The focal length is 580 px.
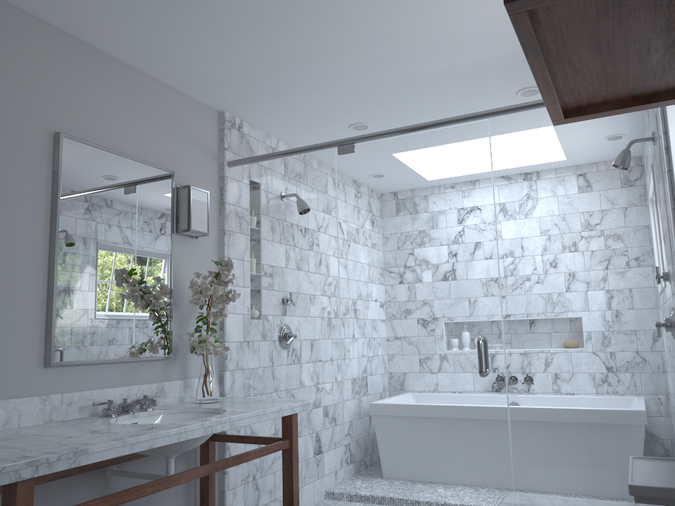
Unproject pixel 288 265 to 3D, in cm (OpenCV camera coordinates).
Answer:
(-57, 15, 676)

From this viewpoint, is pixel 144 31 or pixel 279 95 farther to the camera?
pixel 279 95

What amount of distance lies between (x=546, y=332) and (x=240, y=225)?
372cm

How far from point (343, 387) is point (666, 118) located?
15.0ft

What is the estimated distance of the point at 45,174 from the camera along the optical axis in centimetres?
242

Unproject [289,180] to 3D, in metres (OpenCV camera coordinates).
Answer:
(-0.61, -0.94, 7.52)

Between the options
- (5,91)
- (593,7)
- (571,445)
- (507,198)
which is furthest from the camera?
(507,198)

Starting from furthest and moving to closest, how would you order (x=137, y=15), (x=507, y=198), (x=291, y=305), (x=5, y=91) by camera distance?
(x=507, y=198), (x=291, y=305), (x=137, y=15), (x=5, y=91)

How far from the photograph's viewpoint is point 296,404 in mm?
2809

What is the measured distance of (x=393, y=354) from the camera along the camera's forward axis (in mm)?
6984

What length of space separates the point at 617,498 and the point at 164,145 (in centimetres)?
474

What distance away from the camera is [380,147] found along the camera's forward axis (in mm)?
7462

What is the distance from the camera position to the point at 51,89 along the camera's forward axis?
97.9 inches

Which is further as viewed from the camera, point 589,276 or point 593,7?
point 589,276

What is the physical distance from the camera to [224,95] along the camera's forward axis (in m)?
3.29

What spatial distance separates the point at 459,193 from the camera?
7.75m

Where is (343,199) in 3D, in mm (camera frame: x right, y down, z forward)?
(74, -711, 7733)

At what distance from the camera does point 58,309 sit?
239 centimetres

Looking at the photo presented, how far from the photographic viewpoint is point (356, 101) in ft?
11.3

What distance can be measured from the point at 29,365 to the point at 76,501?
2.01 ft

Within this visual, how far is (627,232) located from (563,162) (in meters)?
1.19

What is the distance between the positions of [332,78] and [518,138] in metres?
5.23

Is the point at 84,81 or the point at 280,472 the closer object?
the point at 84,81
